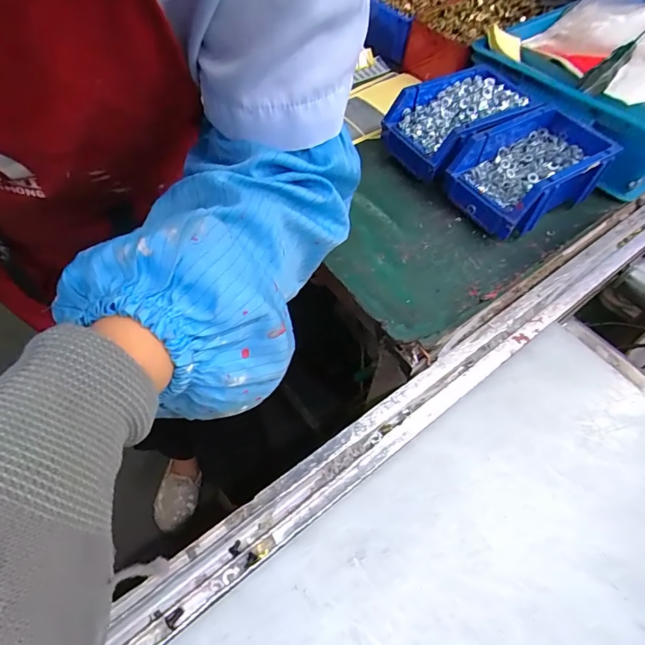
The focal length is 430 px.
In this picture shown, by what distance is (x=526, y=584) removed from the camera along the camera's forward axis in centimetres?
30.1

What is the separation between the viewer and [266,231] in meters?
0.22

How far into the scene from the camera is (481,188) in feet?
1.54

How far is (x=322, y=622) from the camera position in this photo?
0.28m

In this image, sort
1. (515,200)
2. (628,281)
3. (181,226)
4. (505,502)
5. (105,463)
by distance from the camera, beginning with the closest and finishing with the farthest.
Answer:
1. (105,463)
2. (181,226)
3. (505,502)
4. (515,200)
5. (628,281)

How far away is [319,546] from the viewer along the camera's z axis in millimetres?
305

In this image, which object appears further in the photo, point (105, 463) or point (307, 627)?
point (307, 627)

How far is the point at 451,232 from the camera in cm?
46.9

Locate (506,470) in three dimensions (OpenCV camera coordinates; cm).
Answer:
(14.9, 11.9, 34.4)

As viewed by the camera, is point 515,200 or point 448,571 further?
point 515,200

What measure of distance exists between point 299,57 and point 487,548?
0.34 m

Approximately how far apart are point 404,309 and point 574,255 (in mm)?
231

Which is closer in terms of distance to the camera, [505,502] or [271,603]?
[271,603]

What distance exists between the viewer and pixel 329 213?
0.25 m

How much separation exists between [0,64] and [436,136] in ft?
1.41

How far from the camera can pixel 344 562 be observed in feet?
0.99

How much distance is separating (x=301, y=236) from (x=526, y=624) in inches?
11.75

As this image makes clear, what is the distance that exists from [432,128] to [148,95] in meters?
0.37

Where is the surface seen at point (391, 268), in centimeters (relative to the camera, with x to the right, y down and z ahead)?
(7.0, -5.5, 43.1)

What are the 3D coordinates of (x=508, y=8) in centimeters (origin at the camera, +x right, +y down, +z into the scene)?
(29.1, -49.2, 66.9)

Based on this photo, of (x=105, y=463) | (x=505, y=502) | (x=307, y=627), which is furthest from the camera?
(x=505, y=502)

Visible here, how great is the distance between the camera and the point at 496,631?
0.940 feet

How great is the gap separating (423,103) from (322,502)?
0.46 meters
